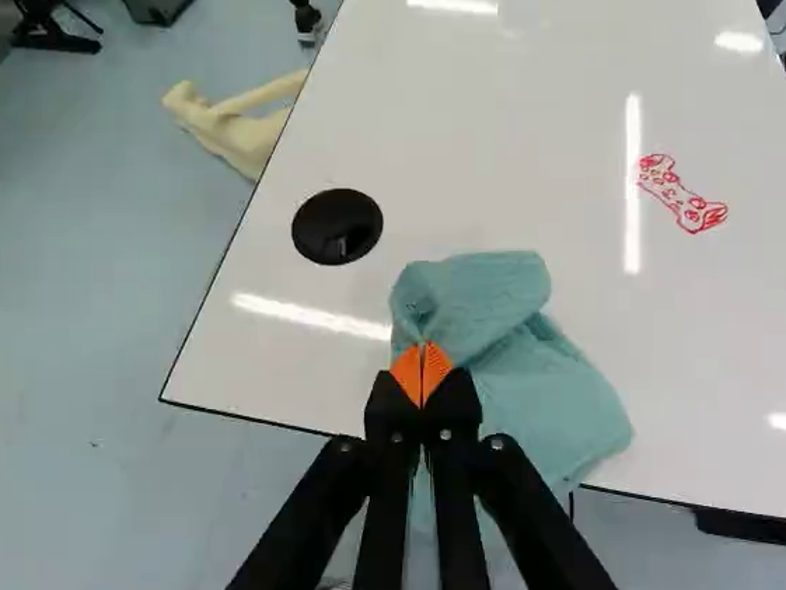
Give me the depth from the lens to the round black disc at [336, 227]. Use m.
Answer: Roughly 0.325 m.
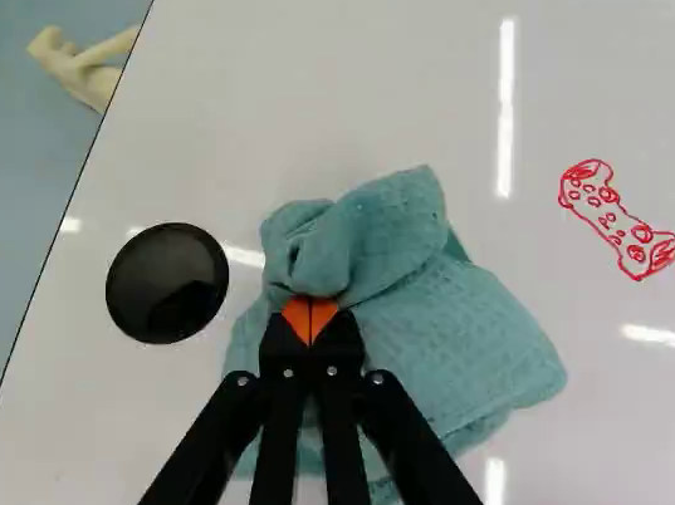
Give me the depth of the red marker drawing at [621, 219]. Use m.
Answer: Roughly 0.226 m.
